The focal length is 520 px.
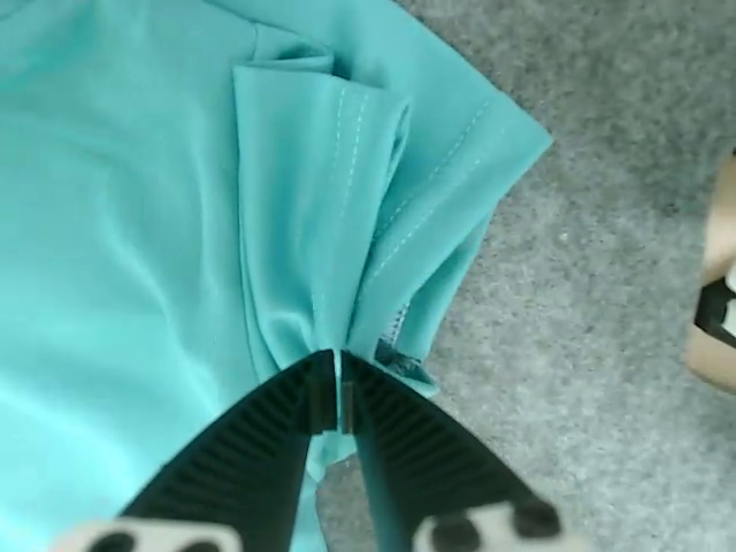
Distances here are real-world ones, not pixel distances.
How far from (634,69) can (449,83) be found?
5.1cm

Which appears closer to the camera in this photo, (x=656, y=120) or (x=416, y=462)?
(x=416, y=462)

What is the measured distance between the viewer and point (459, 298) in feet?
0.533

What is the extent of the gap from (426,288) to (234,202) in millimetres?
57

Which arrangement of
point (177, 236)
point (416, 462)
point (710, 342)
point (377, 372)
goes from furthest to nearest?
1. point (710, 342)
2. point (177, 236)
3. point (377, 372)
4. point (416, 462)

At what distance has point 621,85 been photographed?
137 millimetres

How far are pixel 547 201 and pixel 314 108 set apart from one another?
72 mm

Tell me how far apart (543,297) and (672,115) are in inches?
2.39

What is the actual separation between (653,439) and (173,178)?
18.0 centimetres

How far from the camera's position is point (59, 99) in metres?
0.132

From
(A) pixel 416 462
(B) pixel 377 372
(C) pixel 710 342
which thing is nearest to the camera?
(A) pixel 416 462

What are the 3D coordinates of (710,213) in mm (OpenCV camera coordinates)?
(100, -19, 151)

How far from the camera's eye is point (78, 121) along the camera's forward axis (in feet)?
0.440

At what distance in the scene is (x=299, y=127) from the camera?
0.130 m

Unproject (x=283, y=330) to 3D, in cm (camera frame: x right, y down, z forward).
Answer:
(-2.3, 1.5, 14.3)

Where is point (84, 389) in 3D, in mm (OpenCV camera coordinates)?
(-86, 34, 159)

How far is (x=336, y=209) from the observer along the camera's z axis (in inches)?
5.26

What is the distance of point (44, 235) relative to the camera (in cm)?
14.4

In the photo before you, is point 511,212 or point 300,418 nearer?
point 300,418

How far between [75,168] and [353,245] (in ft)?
0.252

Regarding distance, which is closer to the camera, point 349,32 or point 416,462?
point 416,462

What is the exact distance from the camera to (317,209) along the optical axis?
136 millimetres

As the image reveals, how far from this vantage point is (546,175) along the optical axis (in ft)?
0.482
